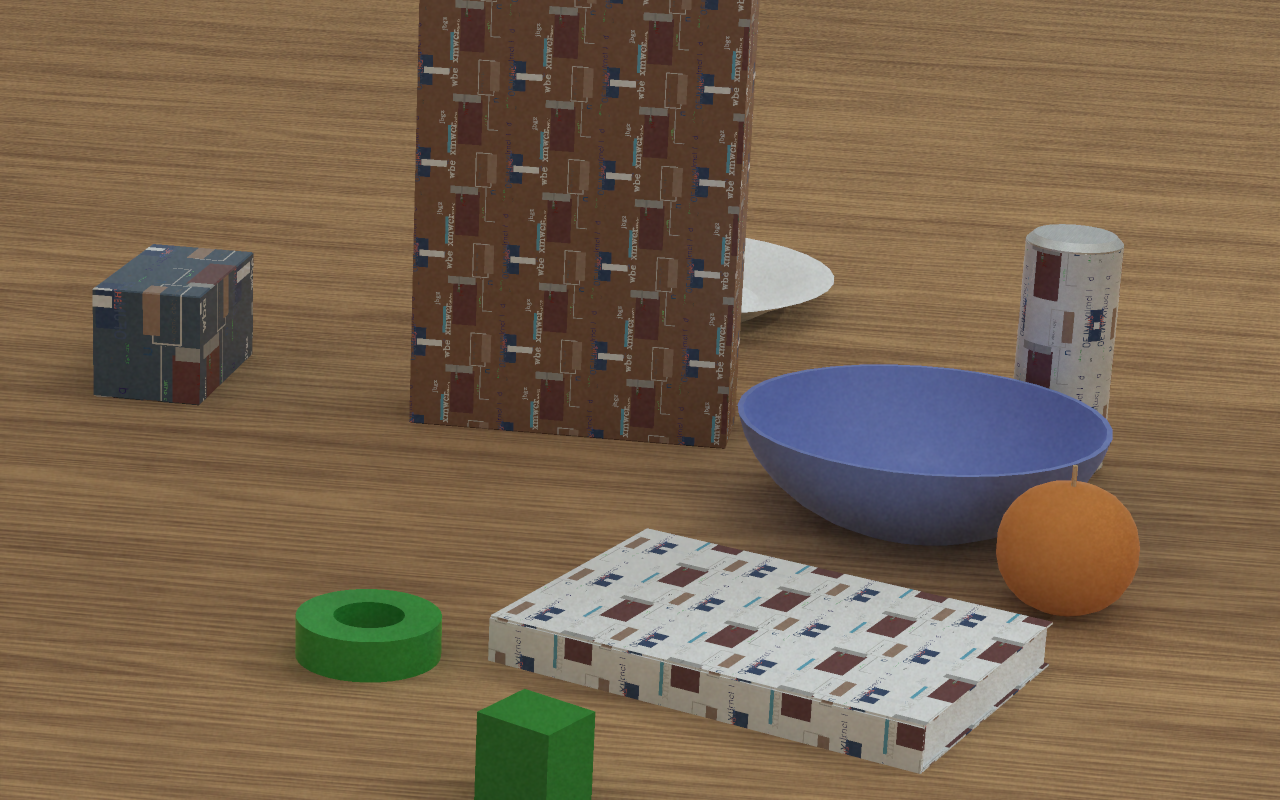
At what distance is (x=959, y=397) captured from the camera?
1.56m

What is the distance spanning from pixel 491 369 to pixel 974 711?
455 millimetres

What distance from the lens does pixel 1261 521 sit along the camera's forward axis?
59.62 inches

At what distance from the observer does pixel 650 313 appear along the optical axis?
157.4cm

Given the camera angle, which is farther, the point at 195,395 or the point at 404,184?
the point at 404,184

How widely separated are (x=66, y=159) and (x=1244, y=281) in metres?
0.91

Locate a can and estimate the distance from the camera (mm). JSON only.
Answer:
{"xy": [1070, 311], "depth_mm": 1533}

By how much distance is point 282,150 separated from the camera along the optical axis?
2.29 m

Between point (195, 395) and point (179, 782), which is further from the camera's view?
point (195, 395)

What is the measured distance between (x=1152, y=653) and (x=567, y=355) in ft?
1.34

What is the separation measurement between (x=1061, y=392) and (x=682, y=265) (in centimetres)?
21.8

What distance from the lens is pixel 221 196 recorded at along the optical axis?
83.64 inches

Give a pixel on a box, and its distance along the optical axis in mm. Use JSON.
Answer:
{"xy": [172, 324], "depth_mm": 1611}

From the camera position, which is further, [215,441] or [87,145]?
[87,145]

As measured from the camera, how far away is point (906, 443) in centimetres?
155.6

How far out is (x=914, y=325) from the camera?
6.114 ft

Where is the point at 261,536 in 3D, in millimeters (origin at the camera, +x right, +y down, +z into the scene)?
(-189, 68, 1420)

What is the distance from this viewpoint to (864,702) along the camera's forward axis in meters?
1.20

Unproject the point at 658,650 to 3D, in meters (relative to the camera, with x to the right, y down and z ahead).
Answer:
(0.008, 0.109, 1.242)
